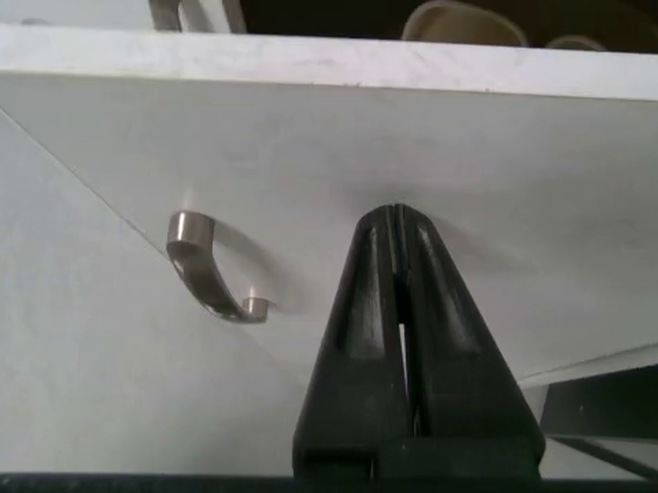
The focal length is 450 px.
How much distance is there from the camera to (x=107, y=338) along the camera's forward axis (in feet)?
3.14

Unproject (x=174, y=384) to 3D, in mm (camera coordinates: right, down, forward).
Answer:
(-308, 276, 924)

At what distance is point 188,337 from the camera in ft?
3.12

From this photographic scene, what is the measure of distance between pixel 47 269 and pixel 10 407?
28.3 cm

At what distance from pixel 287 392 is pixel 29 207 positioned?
2.371 feet

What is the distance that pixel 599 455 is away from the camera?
2.629ft

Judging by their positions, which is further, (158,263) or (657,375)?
(158,263)

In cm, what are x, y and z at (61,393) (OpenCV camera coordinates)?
(-53.1, 29.3, 92.8)

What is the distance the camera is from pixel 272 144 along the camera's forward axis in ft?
0.40

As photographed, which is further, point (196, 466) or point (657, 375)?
point (196, 466)

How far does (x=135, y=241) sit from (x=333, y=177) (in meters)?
0.98

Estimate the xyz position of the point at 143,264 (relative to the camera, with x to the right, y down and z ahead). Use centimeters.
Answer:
(-40.2, 4.0, 100.4)

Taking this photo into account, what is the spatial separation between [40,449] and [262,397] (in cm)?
42.8

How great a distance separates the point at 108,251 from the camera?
3.342 feet

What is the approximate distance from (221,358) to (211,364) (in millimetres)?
23

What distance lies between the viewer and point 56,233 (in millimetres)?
1038

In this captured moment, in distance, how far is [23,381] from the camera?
940mm

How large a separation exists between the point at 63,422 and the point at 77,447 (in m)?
0.06

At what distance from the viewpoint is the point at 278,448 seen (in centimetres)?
88.1

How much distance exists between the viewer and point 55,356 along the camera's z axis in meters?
0.95

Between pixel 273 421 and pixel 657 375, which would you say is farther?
pixel 273 421
